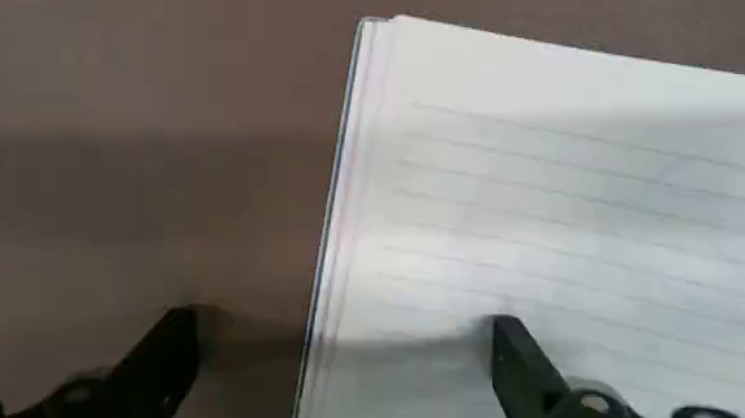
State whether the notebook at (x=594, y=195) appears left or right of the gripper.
right
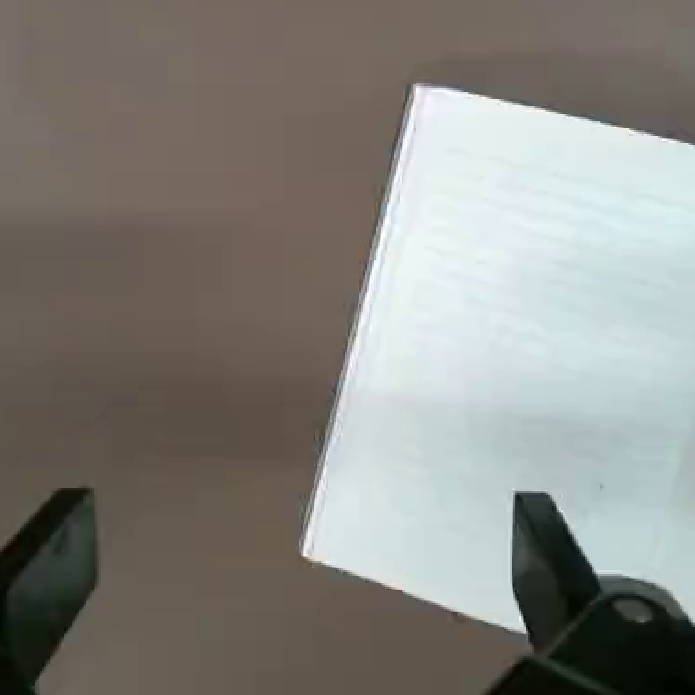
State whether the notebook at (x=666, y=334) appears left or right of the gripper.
right
